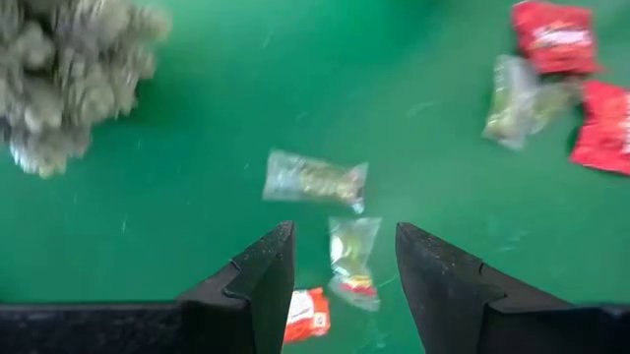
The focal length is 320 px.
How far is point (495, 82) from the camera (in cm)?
28.3
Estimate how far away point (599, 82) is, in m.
0.289
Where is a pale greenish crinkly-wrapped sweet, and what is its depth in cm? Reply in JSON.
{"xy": [305, 178], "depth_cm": 25.0}
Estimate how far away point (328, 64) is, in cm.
26.8
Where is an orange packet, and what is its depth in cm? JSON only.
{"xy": [309, 311], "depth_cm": 22.5}
